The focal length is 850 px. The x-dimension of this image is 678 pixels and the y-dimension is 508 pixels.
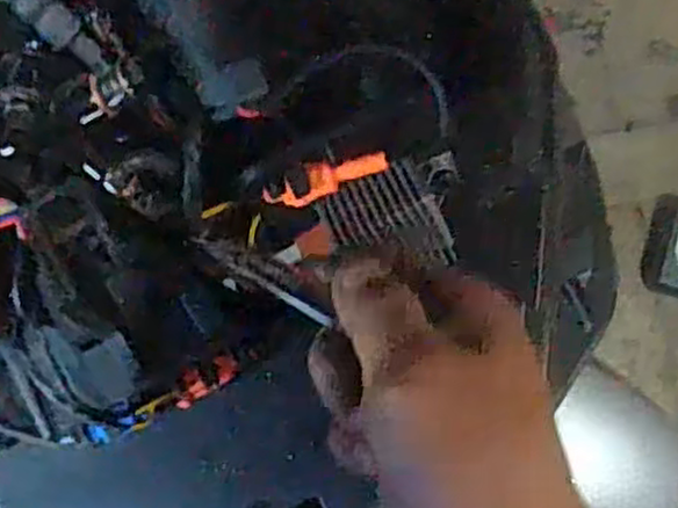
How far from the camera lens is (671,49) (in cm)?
107.2

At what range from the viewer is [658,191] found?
107.6 cm

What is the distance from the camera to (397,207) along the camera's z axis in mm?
321

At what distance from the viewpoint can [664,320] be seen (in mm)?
1039

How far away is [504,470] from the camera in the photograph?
24.4 cm

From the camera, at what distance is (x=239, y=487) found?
393 millimetres

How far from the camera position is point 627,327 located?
1.080 metres

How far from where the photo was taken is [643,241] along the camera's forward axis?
1072 millimetres
